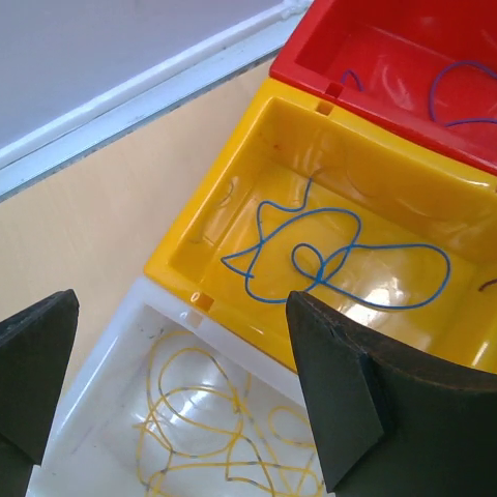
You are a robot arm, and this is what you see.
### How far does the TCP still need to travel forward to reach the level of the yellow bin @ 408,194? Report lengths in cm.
7.6 cm.

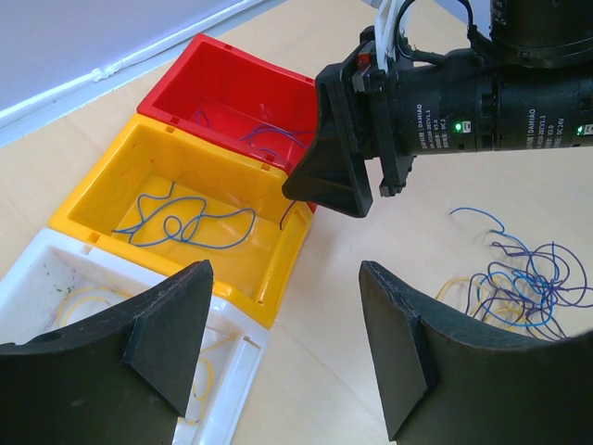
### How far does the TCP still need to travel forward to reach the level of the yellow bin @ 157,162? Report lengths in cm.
18.9 cm.

